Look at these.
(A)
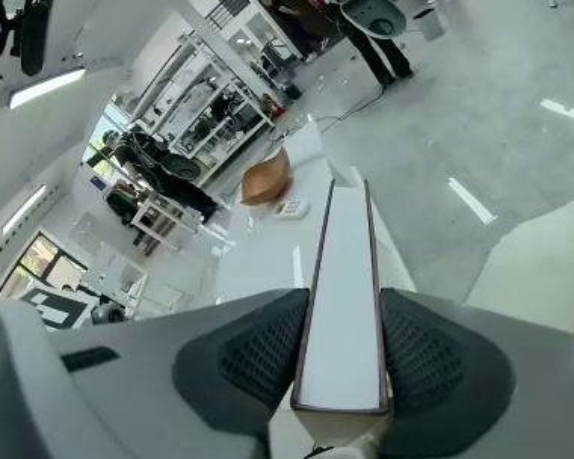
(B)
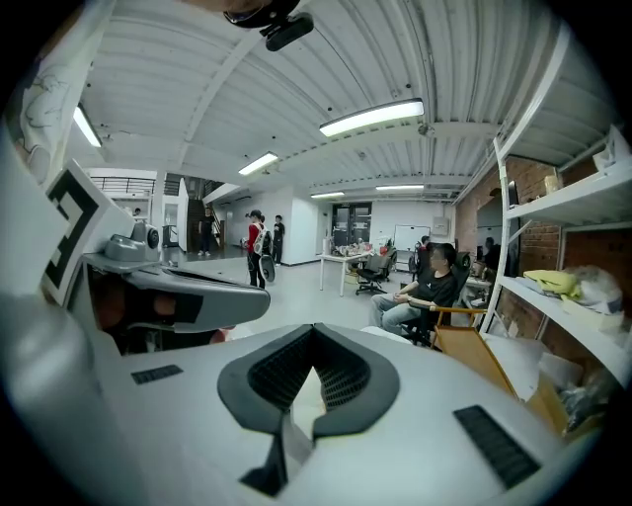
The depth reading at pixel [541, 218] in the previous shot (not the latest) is 0.21 metres.
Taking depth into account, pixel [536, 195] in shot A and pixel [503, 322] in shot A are 0.85 metres apart.
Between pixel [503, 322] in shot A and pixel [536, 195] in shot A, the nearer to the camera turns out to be pixel [503, 322] in shot A.
